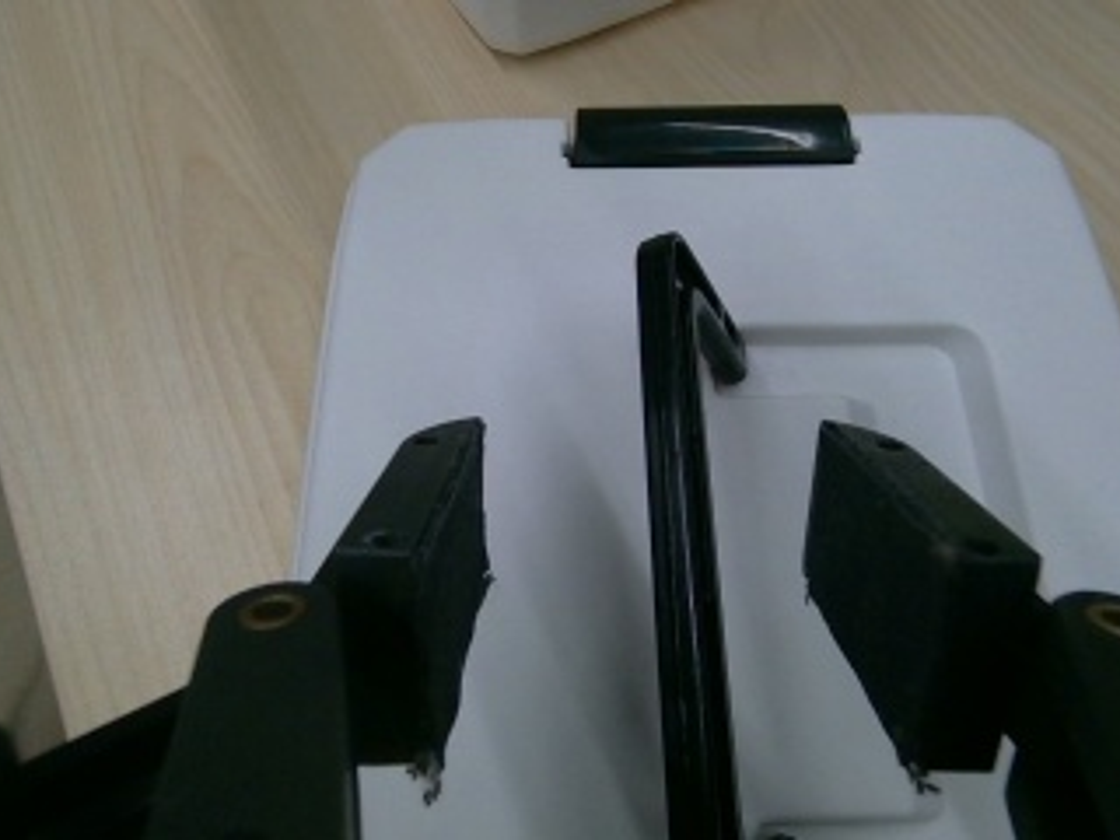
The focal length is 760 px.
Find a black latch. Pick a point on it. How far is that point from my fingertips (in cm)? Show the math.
Where the fingertips would meet: at (633, 464), depth ≈ 11.2 cm
Black latch: at (708, 138), depth ≈ 17.9 cm
Forward = object depth − fingertip depth = 17.9 − 11.2 = 6.7 cm
Right of the fingertips ≈ 2.3 cm
Down from the fingertips ≈ -7.3 cm
Total distance = √(forward² + right² + down²) = √(6.7² + 2.3² + (-7.3)²) = 10.2 cm
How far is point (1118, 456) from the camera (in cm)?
15.5
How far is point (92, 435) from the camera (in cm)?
18.8
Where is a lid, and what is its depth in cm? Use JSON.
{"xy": [533, 264], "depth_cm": 17.2}
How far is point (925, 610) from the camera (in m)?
0.073
